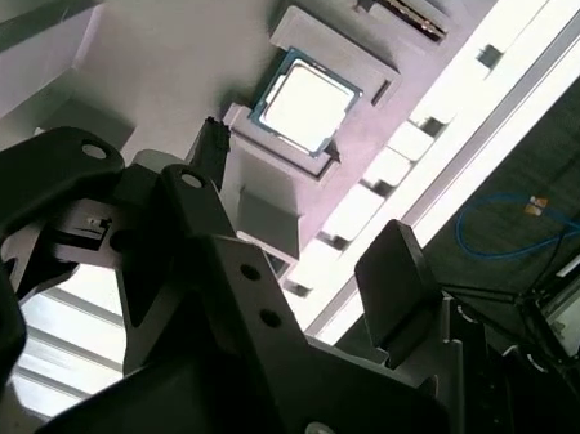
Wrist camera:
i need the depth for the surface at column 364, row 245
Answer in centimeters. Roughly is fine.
29 cm.

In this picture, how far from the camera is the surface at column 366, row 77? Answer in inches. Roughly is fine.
9 in.

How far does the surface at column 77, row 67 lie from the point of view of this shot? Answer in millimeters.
228 mm.

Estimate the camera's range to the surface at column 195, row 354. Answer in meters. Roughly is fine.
0.08 m.

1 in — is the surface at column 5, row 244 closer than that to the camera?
Nope.

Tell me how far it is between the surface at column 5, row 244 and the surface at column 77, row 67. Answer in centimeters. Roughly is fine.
17 cm.

